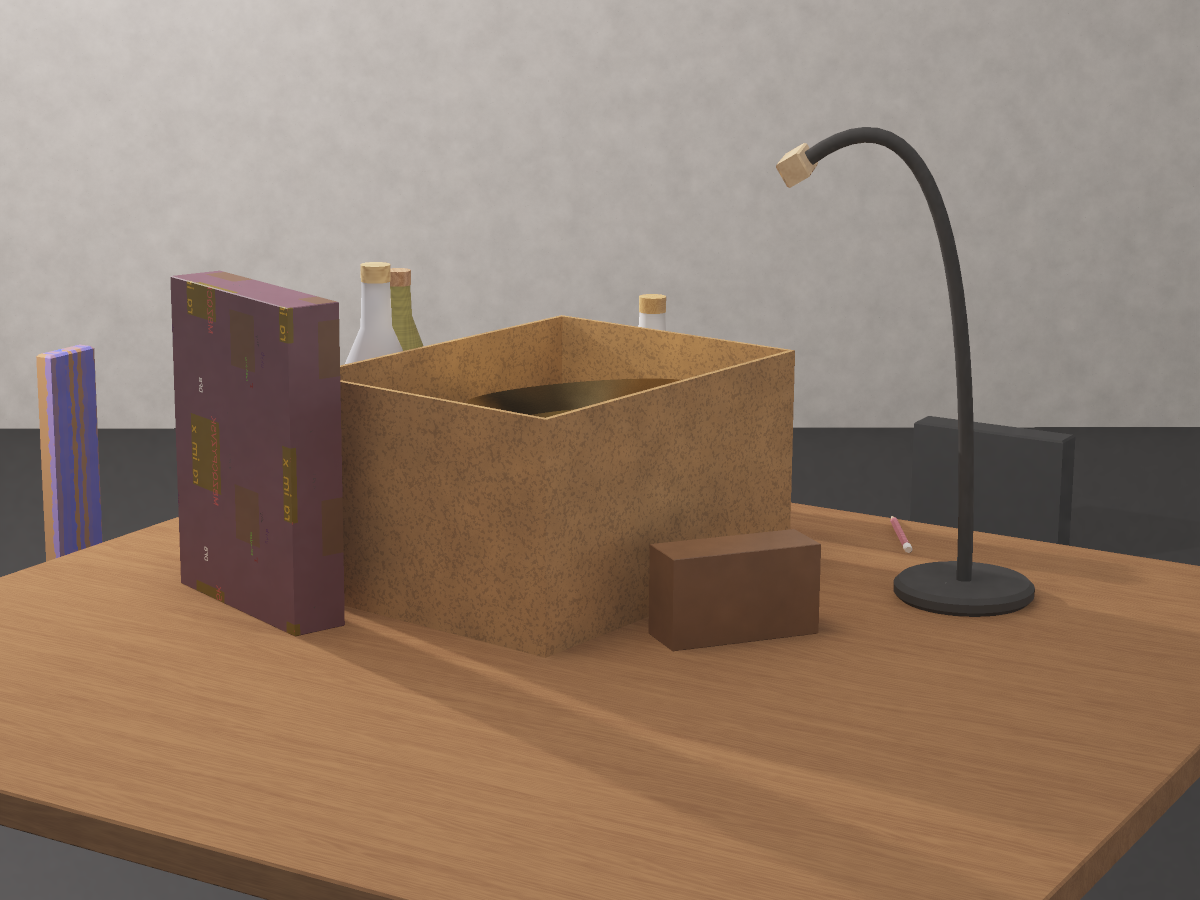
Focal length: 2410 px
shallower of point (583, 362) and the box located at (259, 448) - The box located at (259, 448).
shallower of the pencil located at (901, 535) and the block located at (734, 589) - The block.
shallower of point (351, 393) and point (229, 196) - Point (351, 393).
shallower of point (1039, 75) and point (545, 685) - Point (545, 685).
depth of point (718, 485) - 2.35 m.
